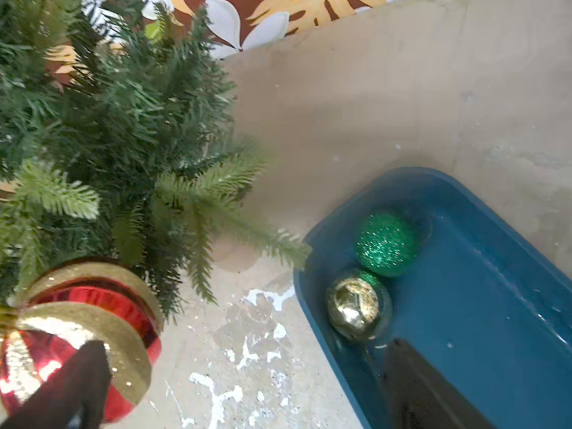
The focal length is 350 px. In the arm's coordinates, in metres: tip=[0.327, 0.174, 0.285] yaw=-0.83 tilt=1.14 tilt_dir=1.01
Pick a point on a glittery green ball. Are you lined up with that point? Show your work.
Glittery green ball: at (385, 238)
Going straight down, the gripper lands at: (407, 399)
Error right in the picture ≈ 0.019 m (measured parallel to the ground, though from here the point appears left of the landing spot)
Error up in the picture ≈ 0.108 m
Picture right, in the arm's axes = (cos(yaw), sin(yaw)) = (cos(-0.83), sin(-0.83)) = (0.675, -0.738)
Picture up, in the arm's axes = (-sin(yaw), cos(yaw)) = (0.738, 0.675)
Move = error right * picture right + error up * picture up = 0.019 * (0.675, -0.738) + 0.108 * (0.738, 0.675) = (0.093, 0.059) m
Goal = tip + move = (0.327, 0.174) + (0.093, 0.059) = (0.420, 0.233) m
Length of the move = sqrt(0.093^2 + 0.059^2) = 0.110 m
Lined up (within 0.02 m)? 0.110 >= 0.02, so no
